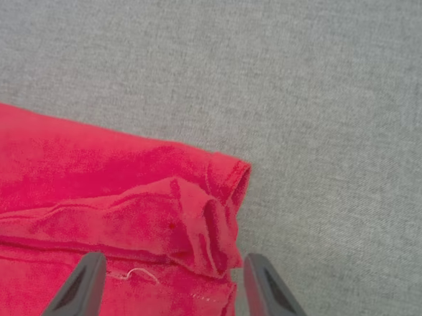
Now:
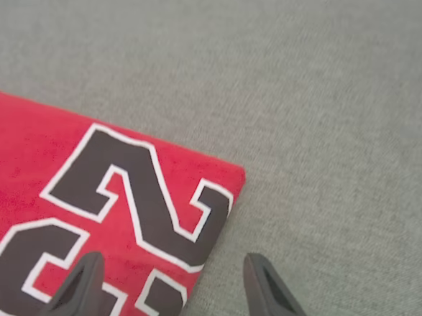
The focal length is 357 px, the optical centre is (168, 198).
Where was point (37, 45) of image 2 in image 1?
out of view
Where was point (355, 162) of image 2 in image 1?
[173, 65]
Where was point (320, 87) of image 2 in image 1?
out of view
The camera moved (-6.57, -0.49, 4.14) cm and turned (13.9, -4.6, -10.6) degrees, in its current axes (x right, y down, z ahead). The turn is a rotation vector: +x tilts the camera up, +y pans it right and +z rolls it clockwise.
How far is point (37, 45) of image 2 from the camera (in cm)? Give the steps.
Same point in image 1: out of view, so can't triangulate
Depth ≈ 28.5 cm
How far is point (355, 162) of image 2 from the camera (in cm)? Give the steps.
Same point in image 1: (173, 65)
Lens distortion: small
With the camera's turn undone = (173, 65) rotated by (-13.9, 4.6, 10.6) degrees = (216, 162)
Disparity in x = 216 − 355 = -139 px
Pixels from centre = 216 − 168 = 48 px
Depth = (focal length × move right − pixels from centre × move ahead) ÷ disparity = (357 × (-6.57) − 48 × 4.14) ÷ (-139) = (-2345.49 − 198.72) ÷ (-139) = -2544.21 ÷ (-139) = 18.3 cm
